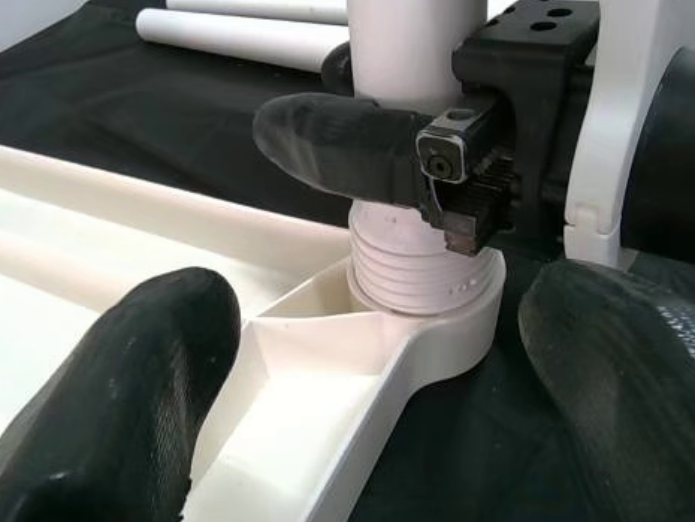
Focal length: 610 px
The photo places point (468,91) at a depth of 15 cm.
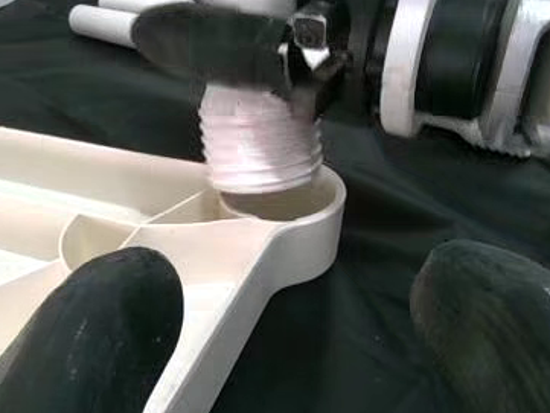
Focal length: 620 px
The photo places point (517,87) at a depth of 19 cm.
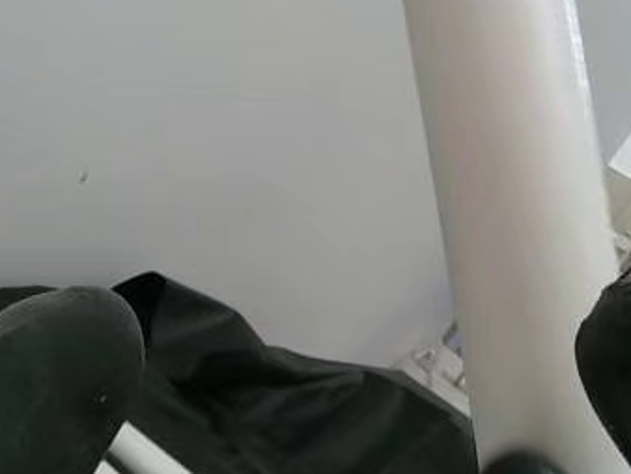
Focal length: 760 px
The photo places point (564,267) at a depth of 12 cm.
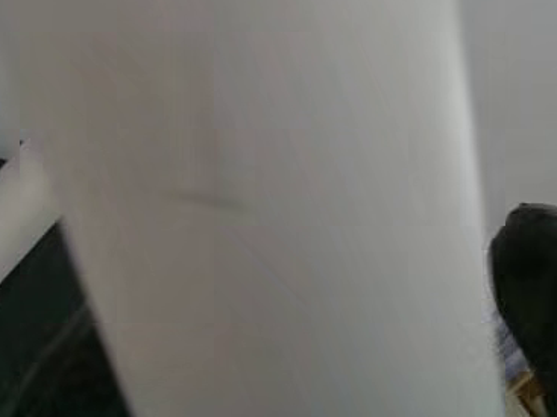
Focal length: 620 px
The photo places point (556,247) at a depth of 8 cm.
